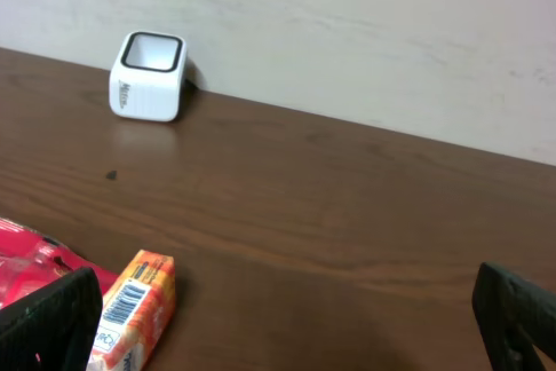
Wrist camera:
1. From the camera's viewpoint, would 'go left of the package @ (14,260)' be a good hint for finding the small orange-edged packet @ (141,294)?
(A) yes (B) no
B
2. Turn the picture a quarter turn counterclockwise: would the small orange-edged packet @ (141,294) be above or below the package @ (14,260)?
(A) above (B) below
A
